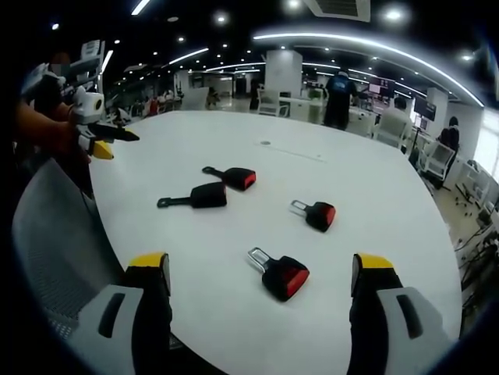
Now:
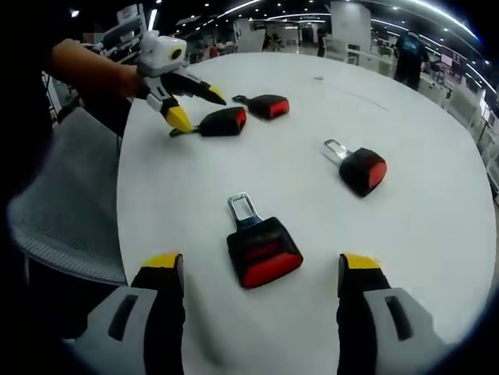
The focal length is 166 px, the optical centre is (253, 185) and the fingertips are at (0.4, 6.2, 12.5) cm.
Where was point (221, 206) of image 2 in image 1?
[240, 259]
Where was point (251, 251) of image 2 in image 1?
[284, 273]
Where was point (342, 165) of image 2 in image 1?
[308, 216]
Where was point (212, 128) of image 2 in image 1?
[202, 201]
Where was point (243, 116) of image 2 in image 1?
[224, 190]
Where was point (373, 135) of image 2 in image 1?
[321, 188]
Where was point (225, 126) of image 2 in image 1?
[214, 199]
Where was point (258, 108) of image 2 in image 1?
[233, 181]
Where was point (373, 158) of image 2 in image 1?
[326, 206]
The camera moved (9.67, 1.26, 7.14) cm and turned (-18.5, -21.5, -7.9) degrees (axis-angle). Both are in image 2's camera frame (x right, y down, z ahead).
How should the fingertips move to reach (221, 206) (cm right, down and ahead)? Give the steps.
In image 1: (240, 259)
Lens distortion: small
Corrected for the turn = (240, 259) rotated by (18.5, 21.5, 7.9) degrees = (296, 204)
Shift in x = 296 - 221 = 75 px
Pixels from centre = 296 - 253 = 43 px
Depth = (focal length × move right - pixels from centre × move ahead) / shift = (166 × 9.67 - 43 × 7.14) / 75 = (1605.22 - 307.02) / 75 = 1298.2 / 75 = 17.3 cm
Right of the camera ≈ -3.5 cm
Down from the camera ≈ 2.2 cm
Offset = (right, down, depth) - fingertips = (-3.5, 2.2, 17.3) - (0.4, 6.2, 12.5) = (-3.9, -4.0, 4.8) cm
Is that point where the fingertips would close? no
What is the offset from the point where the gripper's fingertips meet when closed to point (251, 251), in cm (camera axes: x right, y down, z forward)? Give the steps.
In image 1: (284, 273)
Lens distortion: large, but it has little effect on this depth
Corrected for the turn = (284, 273) rotated by (18.5, 21.5, 7.9) degrees = (339, 227)
Shift in x = 339 - 251 = 88 px
Pixels from centre = 339 - 253 = 86 px
Depth = (focal length × move right - pixels from centre × move ahead) / shift = (166 × 9.67 - 86 × 7.14) / 88 = (1605.22 - 614.04) / 88 = 991.18 / 88 = 11.3 cm
Right of the camera ≈ -0.2 cm
Down from the camera ≈ 4.8 cm
Offset = (right, down, depth) - fingertips = (-0.2, 4.8, 11.3) - (0.4, 6.2, 12.5) = (-0.6, -1.4, -1.2) cm
Is that point where the fingertips would close? maybe
